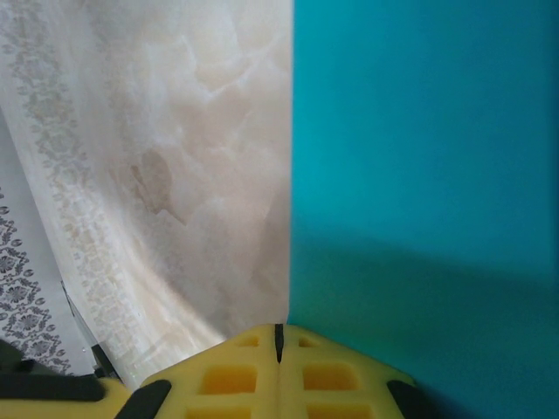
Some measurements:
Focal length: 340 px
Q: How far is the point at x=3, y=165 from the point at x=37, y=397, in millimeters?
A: About 601 millimeters
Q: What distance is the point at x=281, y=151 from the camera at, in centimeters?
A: About 7.4 centimeters
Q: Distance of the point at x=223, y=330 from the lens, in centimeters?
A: About 12.9 centimeters
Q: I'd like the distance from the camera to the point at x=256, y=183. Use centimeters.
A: About 8.5 centimeters
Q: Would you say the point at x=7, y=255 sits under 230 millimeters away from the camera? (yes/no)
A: No
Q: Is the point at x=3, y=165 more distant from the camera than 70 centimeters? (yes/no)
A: No
